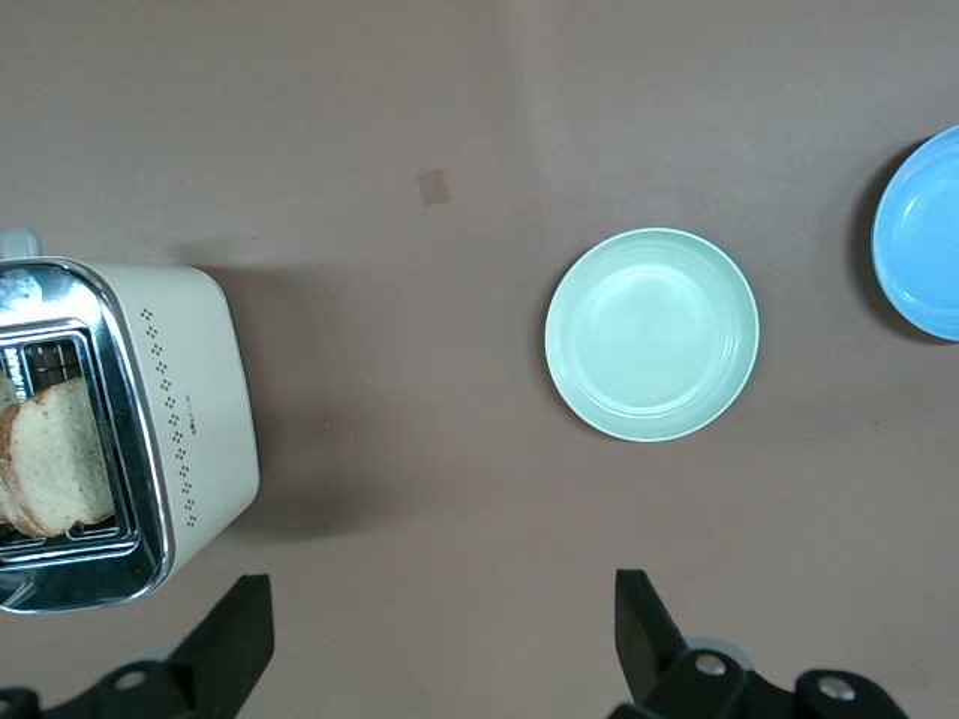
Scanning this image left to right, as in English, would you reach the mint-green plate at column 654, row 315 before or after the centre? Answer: after
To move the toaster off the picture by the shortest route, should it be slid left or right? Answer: left
